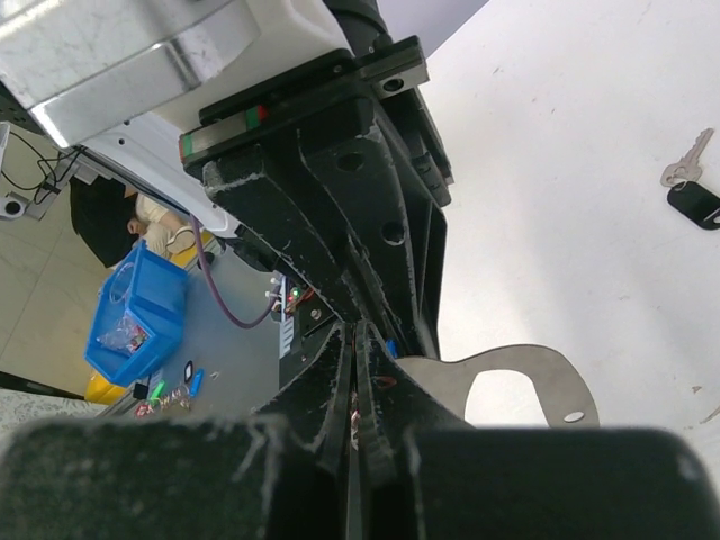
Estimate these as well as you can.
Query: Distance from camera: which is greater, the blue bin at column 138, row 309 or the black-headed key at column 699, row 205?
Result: The blue bin, it's more distant.
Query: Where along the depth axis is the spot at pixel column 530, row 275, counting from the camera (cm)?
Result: Around 41.4 cm.
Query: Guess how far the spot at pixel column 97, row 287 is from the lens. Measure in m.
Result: Close to 2.863 m.
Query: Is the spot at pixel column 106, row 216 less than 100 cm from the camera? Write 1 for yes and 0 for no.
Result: 0
